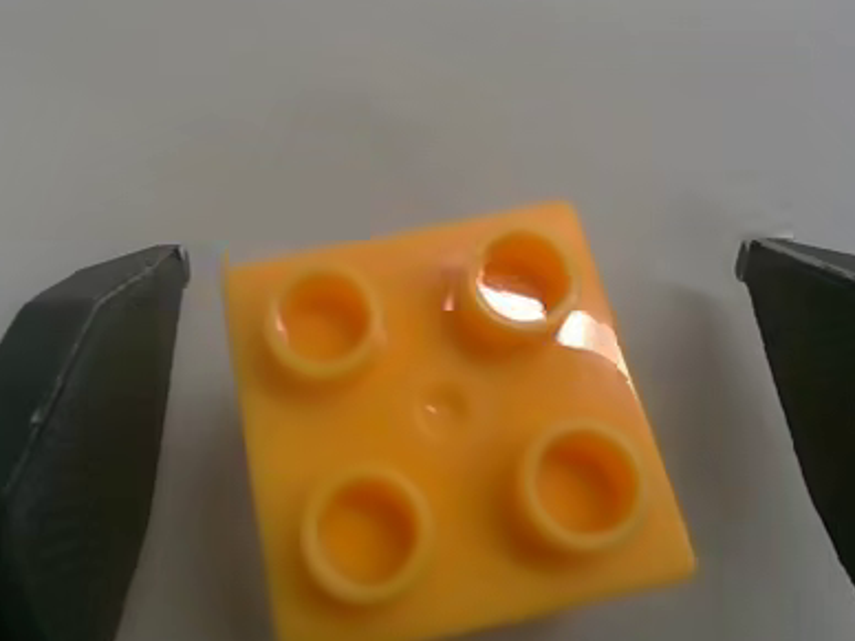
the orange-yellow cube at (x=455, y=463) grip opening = 0.04 meters
